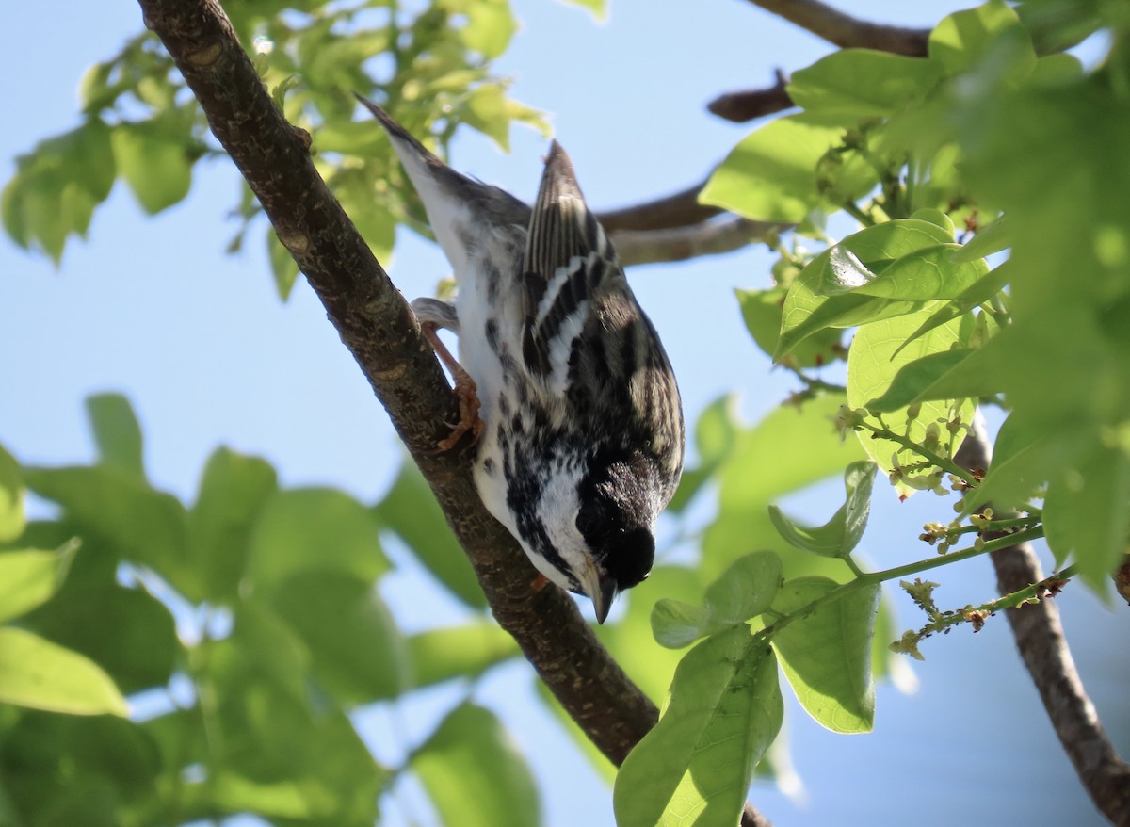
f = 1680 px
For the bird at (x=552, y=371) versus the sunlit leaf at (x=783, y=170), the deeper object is the bird.
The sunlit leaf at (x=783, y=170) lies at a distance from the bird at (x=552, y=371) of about 9.4 centimeters.
